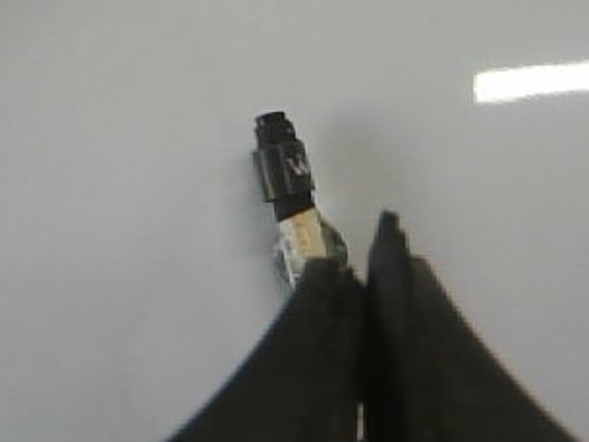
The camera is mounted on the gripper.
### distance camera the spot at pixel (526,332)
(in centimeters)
39.3 centimeters

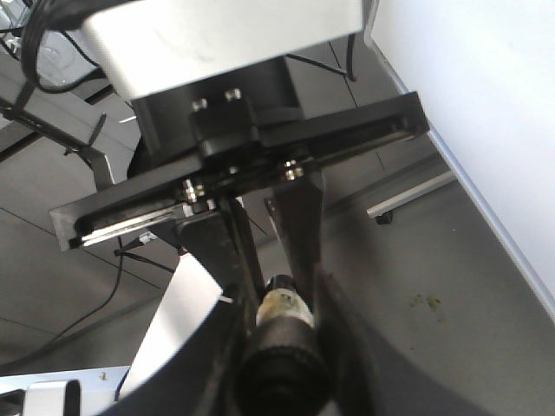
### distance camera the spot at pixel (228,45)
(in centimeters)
10.9 centimeters

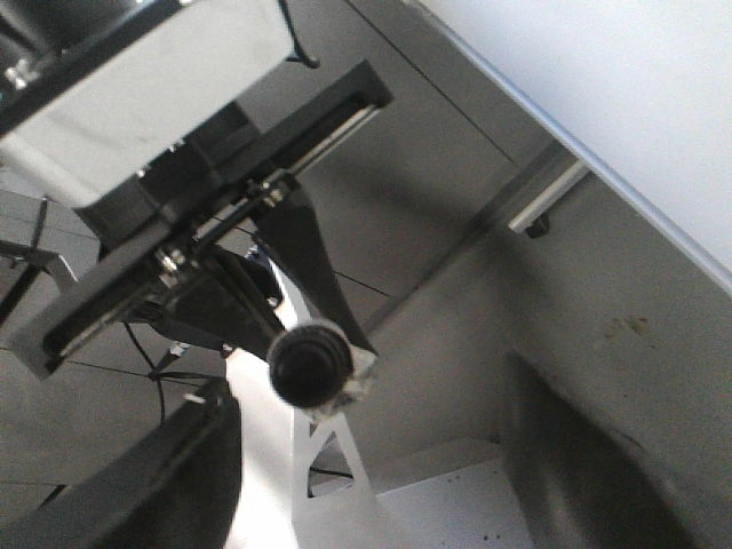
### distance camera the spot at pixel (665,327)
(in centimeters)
100.5 centimeters

